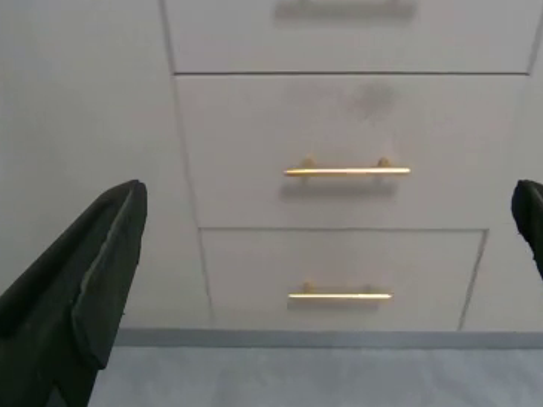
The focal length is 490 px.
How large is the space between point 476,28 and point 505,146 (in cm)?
16.1

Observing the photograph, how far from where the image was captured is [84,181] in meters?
0.68

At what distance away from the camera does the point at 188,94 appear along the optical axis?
1.927 ft

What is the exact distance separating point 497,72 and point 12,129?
60.1 cm

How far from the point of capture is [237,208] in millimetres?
689

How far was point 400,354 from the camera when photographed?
85.1 centimetres

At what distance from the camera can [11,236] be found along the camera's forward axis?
0.76 meters

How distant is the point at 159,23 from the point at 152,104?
0.10 metres

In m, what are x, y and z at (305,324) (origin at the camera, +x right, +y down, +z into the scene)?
(0.060, 0.211, 0.845)

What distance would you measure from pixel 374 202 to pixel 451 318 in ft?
0.97

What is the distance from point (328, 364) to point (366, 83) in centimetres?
50.6

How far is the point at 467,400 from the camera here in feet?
2.56

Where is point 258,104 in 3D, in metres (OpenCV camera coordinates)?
(-0.016, -0.119, 0.588)

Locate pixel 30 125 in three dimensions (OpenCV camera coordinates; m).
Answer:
(-0.305, -0.099, 0.633)

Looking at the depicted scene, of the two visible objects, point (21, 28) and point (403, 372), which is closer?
point (21, 28)

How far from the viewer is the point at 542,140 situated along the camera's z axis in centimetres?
59.4

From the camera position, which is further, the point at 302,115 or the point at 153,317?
the point at 153,317

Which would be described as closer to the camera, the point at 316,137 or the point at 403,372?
the point at 316,137

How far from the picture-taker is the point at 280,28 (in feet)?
1.75

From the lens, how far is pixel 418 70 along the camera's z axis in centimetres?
55.1

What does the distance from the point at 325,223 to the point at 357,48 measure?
254 millimetres
